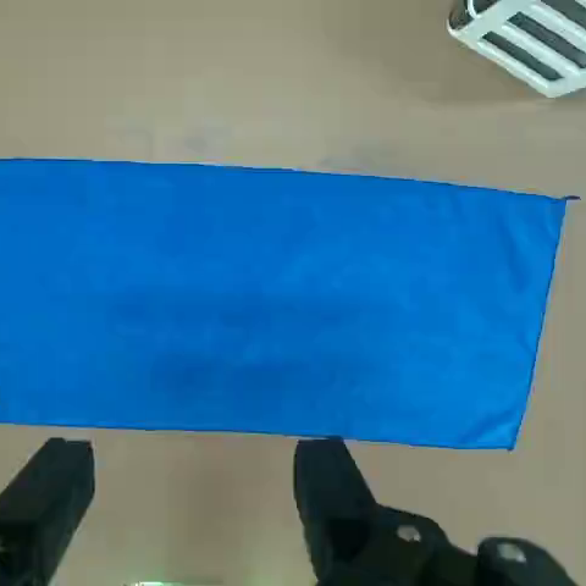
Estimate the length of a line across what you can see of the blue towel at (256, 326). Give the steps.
Physical size ≈ 34.0 cm
Endpoints: (251, 431), (265, 170)
Apparent size = √((265 − 251)² + (431 − 170)²) = 261 px
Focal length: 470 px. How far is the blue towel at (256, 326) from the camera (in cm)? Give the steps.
Depth = focal length × physical size ÷ apparent size = 470 × 34.0 ÷ 261 = 61.2 cm
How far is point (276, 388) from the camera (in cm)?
62.5
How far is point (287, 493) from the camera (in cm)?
65.5
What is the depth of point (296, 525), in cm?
66.4
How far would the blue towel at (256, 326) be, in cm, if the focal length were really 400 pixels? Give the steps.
Depth = focal length × physical size ÷ apparent size = 400 × 34.0 ÷ 261 = 52.1 cm
